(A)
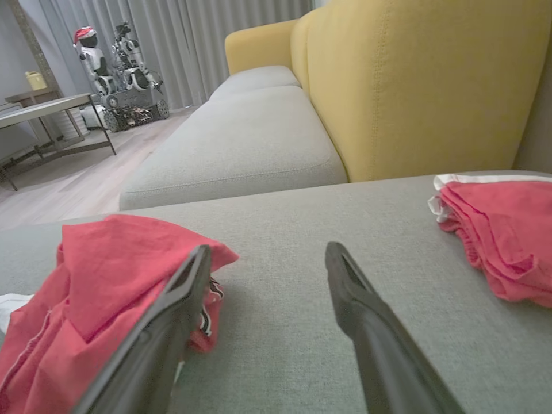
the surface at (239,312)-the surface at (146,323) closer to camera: The surface at (146,323).
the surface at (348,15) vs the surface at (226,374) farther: The surface at (348,15).
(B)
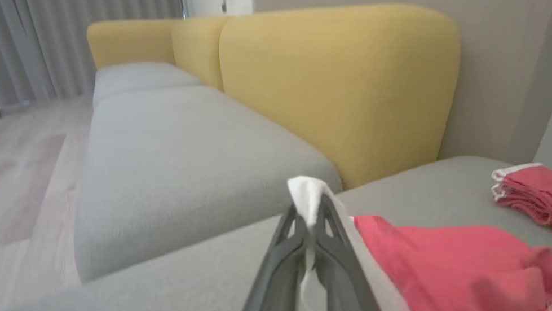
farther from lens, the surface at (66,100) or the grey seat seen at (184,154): The surface at (66,100).
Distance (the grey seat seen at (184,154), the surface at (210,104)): 0.474m.
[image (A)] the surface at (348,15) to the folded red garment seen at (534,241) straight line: 0.591m.
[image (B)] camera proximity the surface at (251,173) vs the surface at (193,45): The surface at (251,173).
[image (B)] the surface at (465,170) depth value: 0.539m.
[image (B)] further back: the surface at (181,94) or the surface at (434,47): The surface at (181,94).
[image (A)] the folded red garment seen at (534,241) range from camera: 0.225m.
